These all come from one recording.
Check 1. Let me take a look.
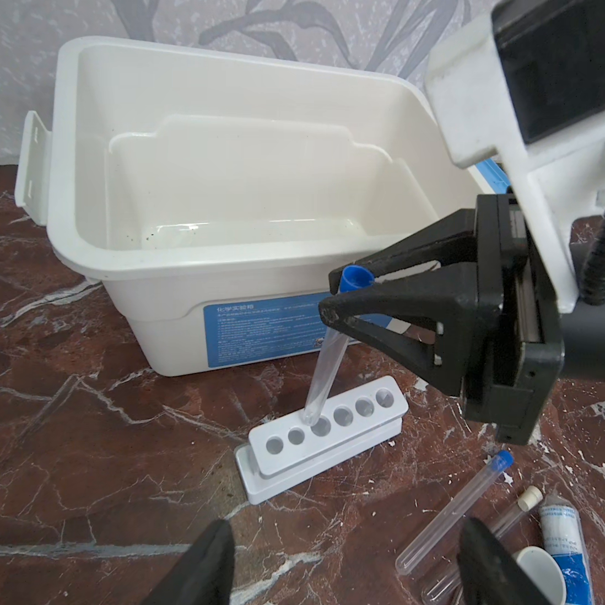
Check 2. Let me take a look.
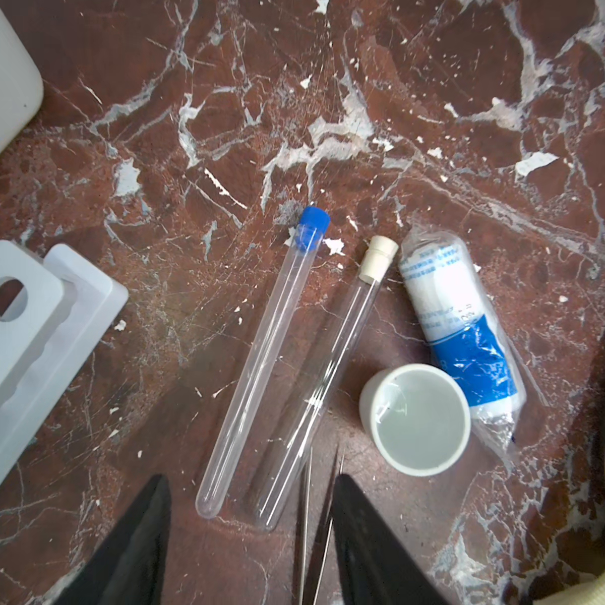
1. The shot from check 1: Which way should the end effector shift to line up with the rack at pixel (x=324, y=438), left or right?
Left
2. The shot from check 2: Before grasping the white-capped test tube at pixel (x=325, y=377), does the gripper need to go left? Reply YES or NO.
NO
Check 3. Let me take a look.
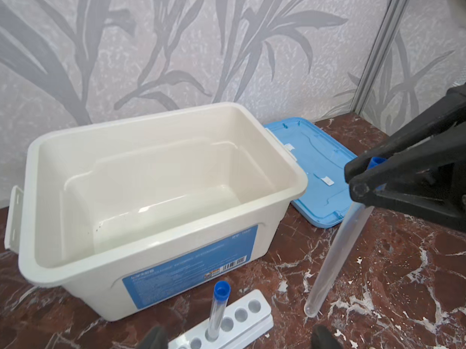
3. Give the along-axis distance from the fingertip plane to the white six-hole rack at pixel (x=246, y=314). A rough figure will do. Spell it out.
Eighteen centimetres
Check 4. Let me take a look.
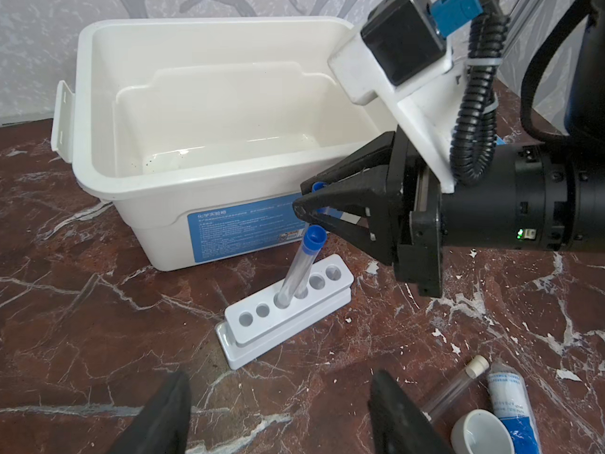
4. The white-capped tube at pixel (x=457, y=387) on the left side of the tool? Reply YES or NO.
NO
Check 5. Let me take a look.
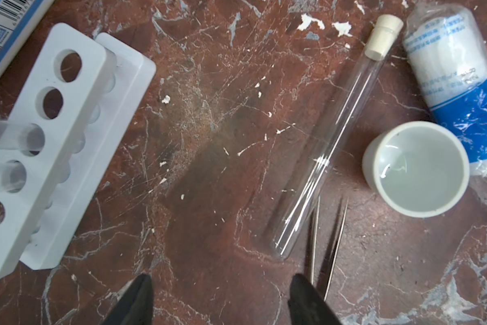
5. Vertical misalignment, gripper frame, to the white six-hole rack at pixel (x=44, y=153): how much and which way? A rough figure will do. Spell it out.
Up by one centimetre
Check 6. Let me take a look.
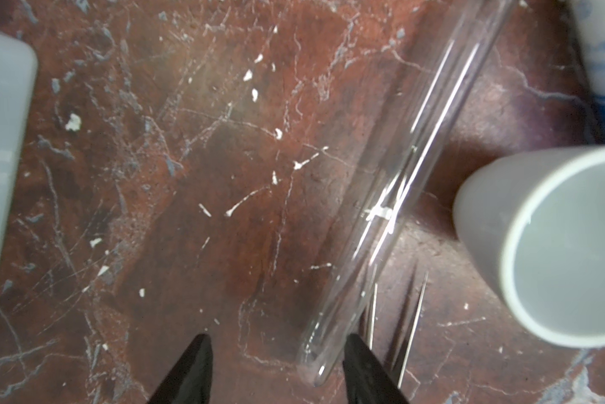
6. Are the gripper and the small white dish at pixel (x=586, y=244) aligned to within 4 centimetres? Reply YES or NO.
NO
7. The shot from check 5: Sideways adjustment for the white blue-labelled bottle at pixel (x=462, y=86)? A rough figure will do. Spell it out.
Right by thirteen centimetres
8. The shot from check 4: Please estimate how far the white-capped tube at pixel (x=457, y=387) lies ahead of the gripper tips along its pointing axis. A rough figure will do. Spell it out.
Sixteen centimetres
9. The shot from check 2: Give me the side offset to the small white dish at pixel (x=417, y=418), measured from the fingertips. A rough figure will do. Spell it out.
Right by eight centimetres
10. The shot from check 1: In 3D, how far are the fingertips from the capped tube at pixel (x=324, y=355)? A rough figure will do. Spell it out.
Fourteen centimetres
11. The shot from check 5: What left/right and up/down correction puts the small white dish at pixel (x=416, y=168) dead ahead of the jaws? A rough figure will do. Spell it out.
Right by eleven centimetres, up by zero centimetres
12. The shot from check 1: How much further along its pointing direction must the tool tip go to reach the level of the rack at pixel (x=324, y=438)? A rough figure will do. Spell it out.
Seventeen centimetres
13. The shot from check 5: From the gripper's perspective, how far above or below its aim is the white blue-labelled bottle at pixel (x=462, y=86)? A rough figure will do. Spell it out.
Up by four centimetres
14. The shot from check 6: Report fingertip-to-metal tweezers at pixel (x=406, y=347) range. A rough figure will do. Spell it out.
Six centimetres
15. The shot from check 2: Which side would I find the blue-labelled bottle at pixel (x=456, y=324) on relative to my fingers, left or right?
Right
